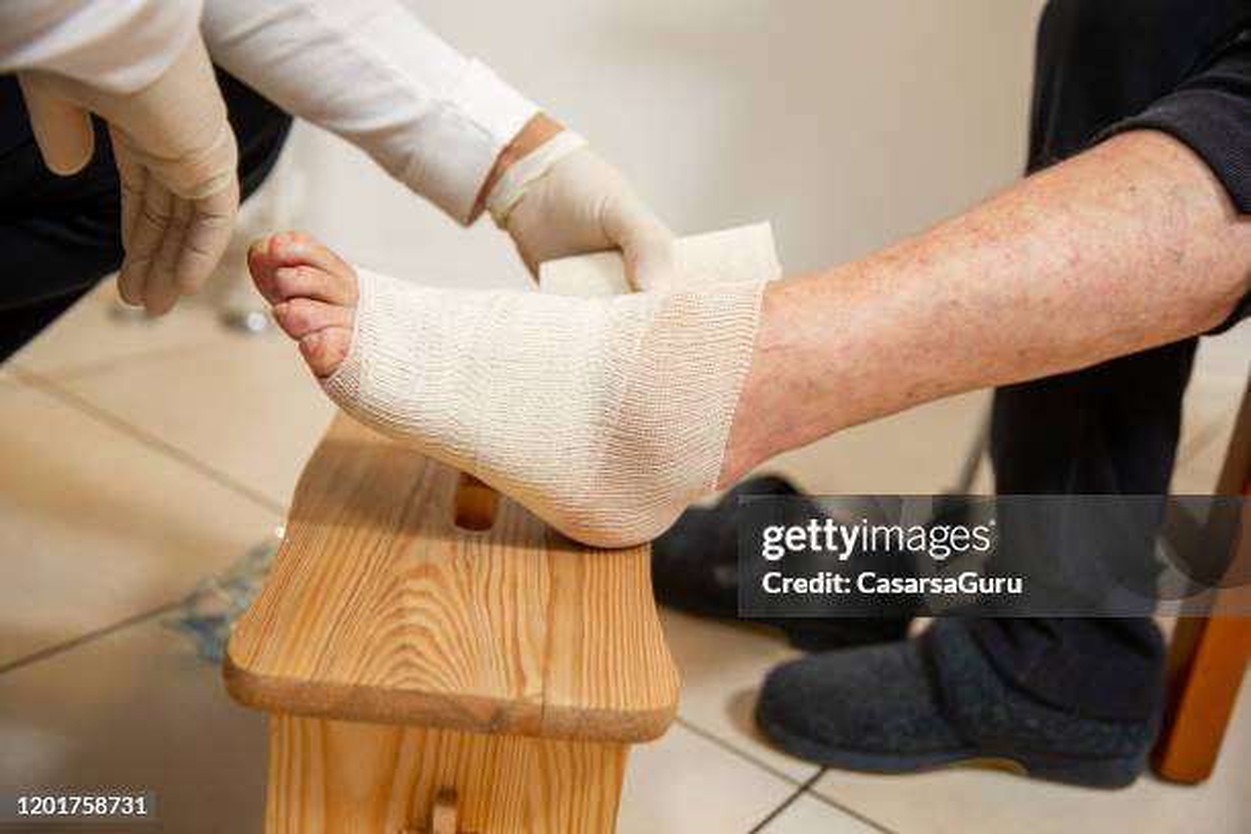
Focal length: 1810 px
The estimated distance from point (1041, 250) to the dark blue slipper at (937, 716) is 0.386 m.
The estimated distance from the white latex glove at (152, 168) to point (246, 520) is 0.574 m.
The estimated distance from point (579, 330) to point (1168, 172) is 0.317 m.
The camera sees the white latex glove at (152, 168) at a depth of 0.921 m.
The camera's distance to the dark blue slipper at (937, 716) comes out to 1.194 m.
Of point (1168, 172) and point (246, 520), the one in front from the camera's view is point (1168, 172).
